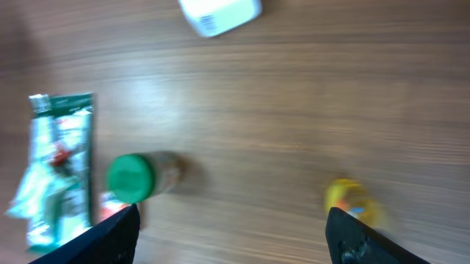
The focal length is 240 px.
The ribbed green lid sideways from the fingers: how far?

0.130 metres left

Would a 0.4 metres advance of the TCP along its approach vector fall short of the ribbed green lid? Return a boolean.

false

